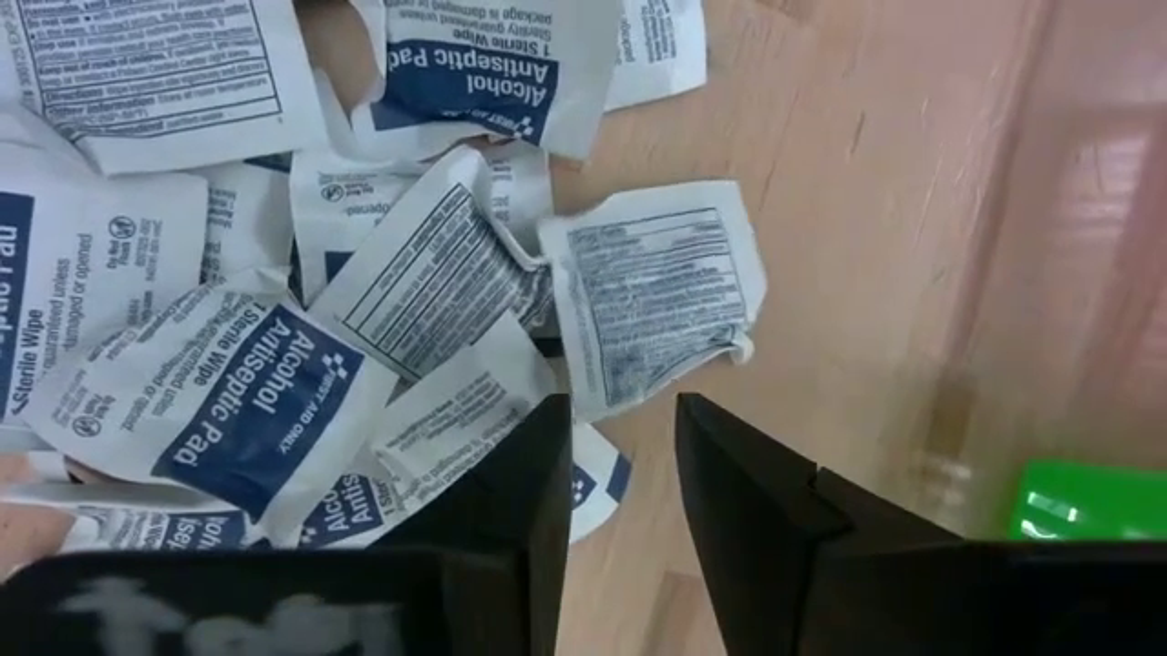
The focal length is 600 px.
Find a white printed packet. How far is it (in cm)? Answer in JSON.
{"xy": [653, 257], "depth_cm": 13.2}
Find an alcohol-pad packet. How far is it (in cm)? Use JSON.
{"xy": [440, 272], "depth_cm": 12.1}
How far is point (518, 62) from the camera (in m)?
0.116
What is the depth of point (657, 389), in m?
0.133
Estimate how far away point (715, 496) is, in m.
0.091
